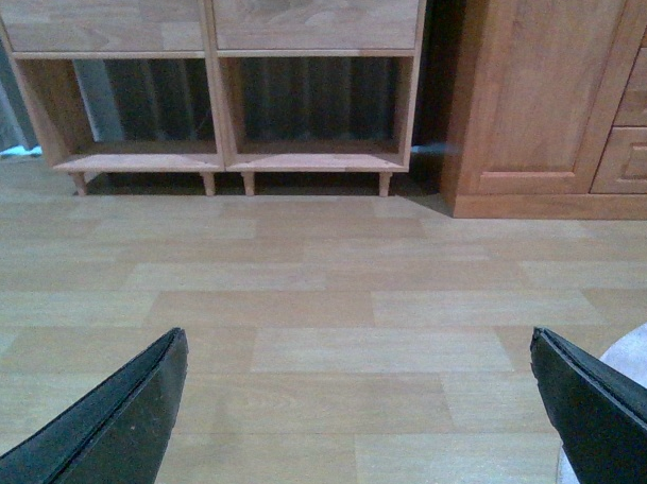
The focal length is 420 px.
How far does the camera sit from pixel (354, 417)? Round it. 70 centimeters
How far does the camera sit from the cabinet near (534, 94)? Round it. 113 centimeters
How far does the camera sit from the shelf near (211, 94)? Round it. 121 centimeters
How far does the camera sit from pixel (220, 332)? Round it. 86 centimeters
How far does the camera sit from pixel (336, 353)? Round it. 81 centimeters
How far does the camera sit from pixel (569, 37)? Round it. 107 centimeters
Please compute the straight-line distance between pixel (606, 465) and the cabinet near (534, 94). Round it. 125 centimeters
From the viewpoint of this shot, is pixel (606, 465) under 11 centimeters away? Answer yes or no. yes
